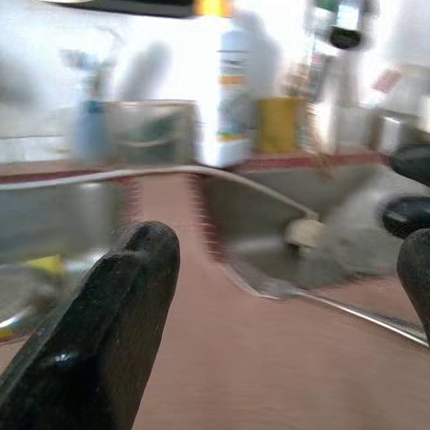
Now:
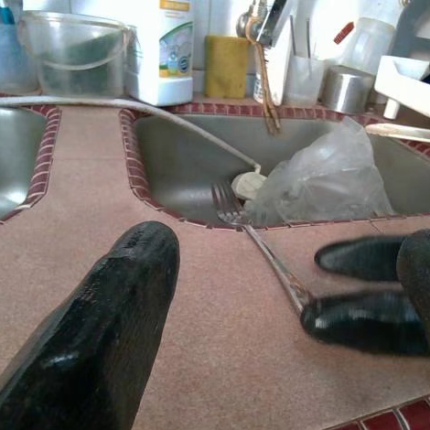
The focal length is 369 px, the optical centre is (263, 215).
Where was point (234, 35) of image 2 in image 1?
[285, 96]
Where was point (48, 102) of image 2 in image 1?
[126, 174]
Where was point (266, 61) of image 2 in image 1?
[315, 115]
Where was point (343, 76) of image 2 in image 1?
[388, 120]
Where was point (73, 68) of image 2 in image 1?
[147, 144]
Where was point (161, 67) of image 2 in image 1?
[220, 133]
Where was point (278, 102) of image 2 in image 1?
[328, 151]
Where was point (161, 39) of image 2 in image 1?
[219, 110]
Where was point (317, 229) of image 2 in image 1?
[382, 284]
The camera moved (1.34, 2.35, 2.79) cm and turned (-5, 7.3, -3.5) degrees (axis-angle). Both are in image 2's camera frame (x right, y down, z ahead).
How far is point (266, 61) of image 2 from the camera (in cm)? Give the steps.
Match in image 1: (315, 115)
Lens distortion: small
With the camera's turn undone = (315, 115) rotated by (5, -7.3, 3.5) degrees = (276, 83)
Disparity in y = 83 - 61 = 22 px
Pixels from centre = 83 - 215 = -132 px
Depth = (focal length · move down - pixels from centre · move ahead) / disparity = (369 · 2.35 - (-132) · 2.79) / 22 = (867.15 - (-368.28)) / 22 = 1235.43 / 22 = 56.2 cm
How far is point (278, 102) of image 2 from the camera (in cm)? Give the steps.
Match in image 1: (328, 151)
Lens distortion: small
With the camera's turn undone = (328, 151) rotated by (5, -7.3, 3.5) degrees = (286, 121)
Disparity in y = 121 - 102 = 19 px
Pixels from centre = 121 - 215 = -94 px
Depth = (focal length · move down - pixels from centre · move ahead) / disparity = (369 · 2.35 - (-94) · 2.79) / 19 = (867.15 - (-262.26)) / 19 = 1129.41 / 19 = 59.4 cm
